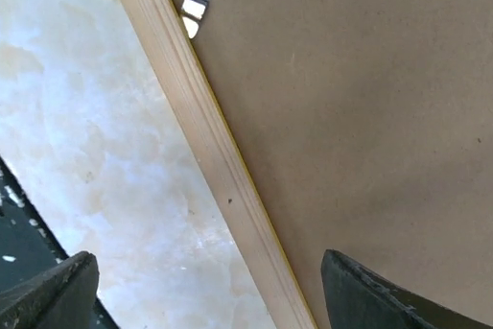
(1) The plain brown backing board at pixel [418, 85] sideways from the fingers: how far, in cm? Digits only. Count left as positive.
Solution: -7.9
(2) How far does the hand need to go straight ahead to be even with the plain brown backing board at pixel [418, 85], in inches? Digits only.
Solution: 2.1
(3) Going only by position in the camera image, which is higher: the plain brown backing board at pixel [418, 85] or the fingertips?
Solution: the plain brown backing board at pixel [418, 85]
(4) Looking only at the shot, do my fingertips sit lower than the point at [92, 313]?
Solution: no
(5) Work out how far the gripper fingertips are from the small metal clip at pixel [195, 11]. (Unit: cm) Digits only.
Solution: 9.1
